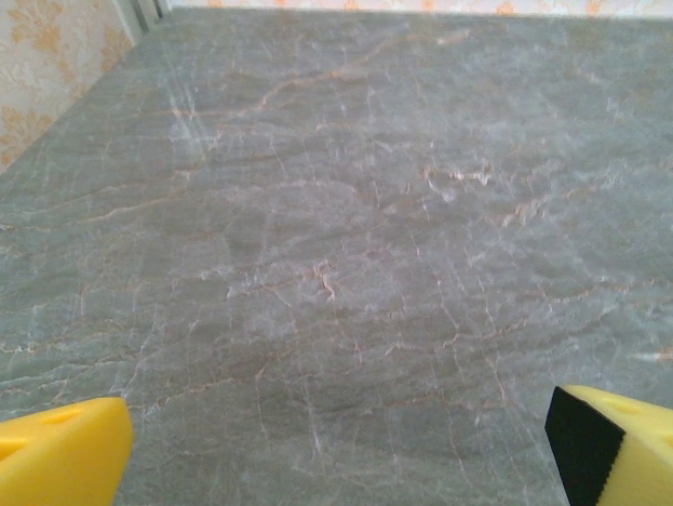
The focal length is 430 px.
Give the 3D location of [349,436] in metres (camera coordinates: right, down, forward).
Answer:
(0.005, 0.068, 0.156)

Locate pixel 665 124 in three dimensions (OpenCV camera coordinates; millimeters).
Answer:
(201, -78, 258)

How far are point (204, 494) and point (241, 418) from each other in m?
0.03

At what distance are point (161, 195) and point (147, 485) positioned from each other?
0.510ft

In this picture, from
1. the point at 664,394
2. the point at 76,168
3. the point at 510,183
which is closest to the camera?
the point at 664,394

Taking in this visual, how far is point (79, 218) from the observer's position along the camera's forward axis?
0.781 ft

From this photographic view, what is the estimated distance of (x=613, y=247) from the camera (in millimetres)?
203

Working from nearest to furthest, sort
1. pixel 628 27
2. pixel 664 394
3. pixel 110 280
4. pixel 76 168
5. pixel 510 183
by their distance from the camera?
pixel 664 394, pixel 110 280, pixel 510 183, pixel 76 168, pixel 628 27

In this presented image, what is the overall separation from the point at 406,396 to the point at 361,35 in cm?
30.7

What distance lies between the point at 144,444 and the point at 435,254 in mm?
148

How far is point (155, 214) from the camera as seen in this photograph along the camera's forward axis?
0.775 ft

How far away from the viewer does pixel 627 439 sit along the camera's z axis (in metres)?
0.07

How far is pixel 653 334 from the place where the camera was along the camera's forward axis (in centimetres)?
17.4

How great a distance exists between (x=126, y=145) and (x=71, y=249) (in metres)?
0.09

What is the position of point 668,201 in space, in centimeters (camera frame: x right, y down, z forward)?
(17.2, -2.7, 21.9)

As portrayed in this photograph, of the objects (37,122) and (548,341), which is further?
(37,122)

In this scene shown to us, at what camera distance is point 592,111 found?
10.63 inches

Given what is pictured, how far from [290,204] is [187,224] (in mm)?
57

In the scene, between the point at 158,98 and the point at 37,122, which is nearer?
the point at 158,98

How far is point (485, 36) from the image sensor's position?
341 millimetres

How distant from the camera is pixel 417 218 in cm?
22.2

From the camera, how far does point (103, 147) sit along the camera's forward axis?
0.28 meters
